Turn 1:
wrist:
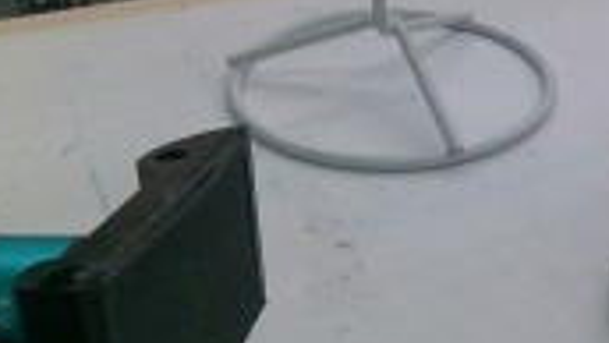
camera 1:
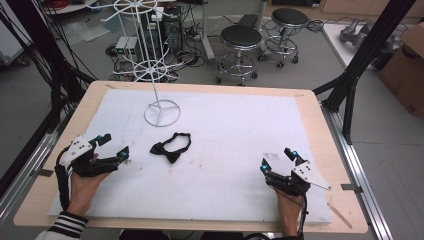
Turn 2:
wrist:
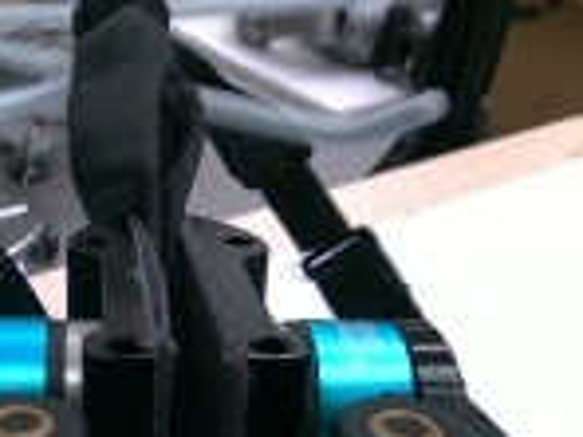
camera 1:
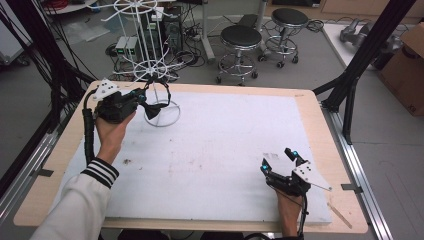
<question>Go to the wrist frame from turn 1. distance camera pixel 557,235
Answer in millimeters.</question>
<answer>239</answer>
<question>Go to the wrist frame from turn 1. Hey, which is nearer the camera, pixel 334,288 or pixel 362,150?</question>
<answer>pixel 334,288</answer>
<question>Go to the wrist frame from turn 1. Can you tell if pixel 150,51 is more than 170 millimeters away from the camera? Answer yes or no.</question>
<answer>yes</answer>
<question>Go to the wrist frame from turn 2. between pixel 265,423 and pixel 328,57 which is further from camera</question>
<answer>pixel 328,57</answer>
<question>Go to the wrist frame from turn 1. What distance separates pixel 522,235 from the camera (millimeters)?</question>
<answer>240</answer>
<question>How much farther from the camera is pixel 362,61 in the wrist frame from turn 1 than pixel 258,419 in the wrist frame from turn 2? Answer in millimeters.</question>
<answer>270</answer>
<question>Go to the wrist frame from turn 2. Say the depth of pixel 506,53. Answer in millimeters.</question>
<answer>2272</answer>
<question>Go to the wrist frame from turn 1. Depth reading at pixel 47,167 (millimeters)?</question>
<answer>295</answer>
